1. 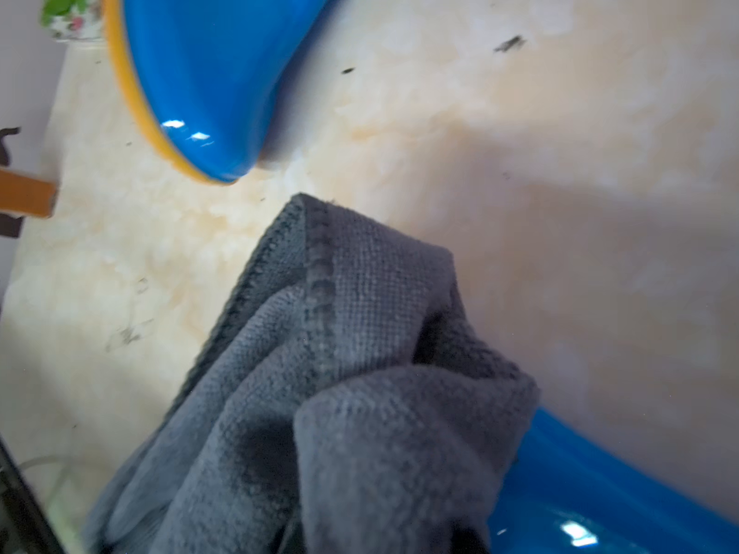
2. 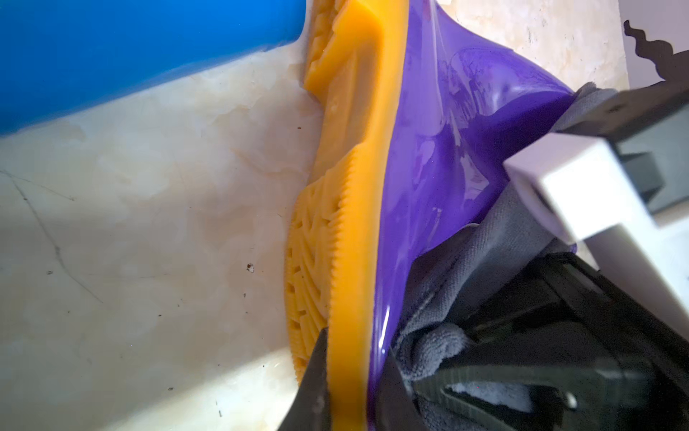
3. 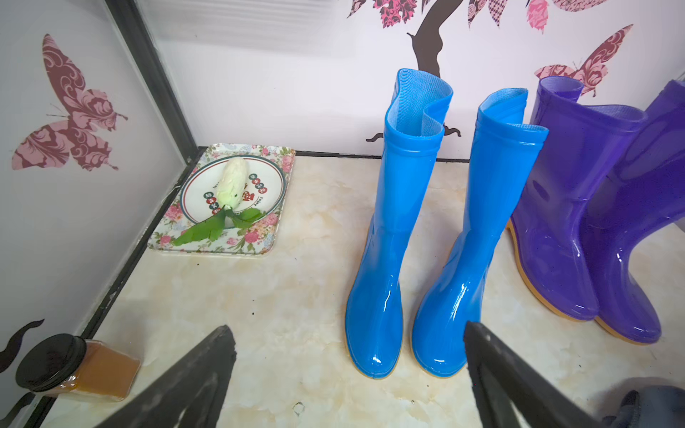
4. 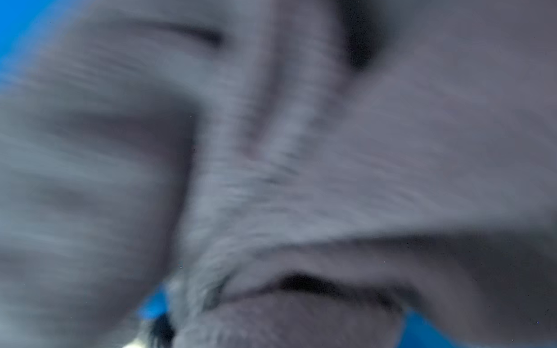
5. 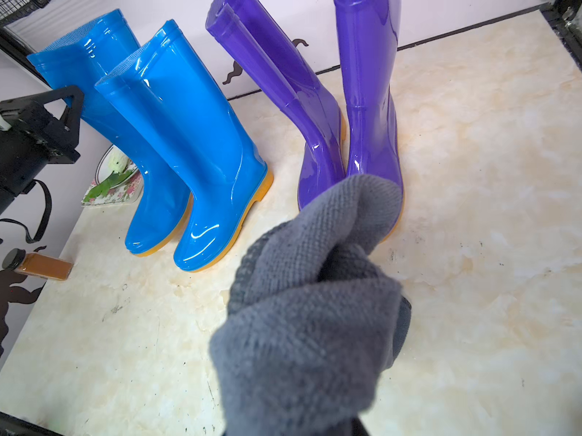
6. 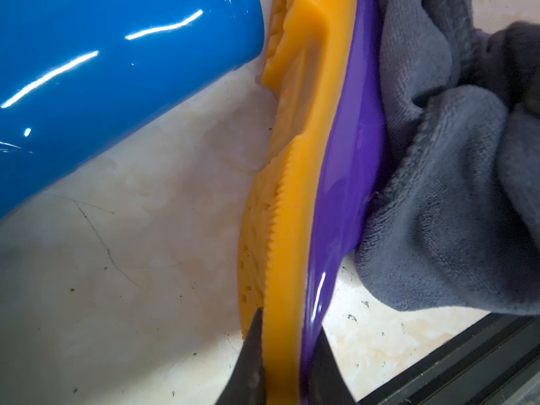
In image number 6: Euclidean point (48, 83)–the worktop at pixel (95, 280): 92 mm
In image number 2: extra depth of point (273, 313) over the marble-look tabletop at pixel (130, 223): 25 mm
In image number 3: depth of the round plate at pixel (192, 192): 479 mm
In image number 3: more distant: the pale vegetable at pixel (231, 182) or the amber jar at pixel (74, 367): the pale vegetable
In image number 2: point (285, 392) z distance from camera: 135 mm
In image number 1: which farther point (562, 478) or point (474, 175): point (474, 175)
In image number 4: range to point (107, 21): 62 mm
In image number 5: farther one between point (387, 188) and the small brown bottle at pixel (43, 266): the small brown bottle at pixel (43, 266)
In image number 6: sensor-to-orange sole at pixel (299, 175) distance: 68 mm
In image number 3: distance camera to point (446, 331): 312 mm
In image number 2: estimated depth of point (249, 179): 131 mm
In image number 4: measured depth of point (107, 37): 61 mm
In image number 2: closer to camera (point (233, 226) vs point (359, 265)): point (359, 265)
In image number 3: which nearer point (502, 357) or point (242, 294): point (502, 357)
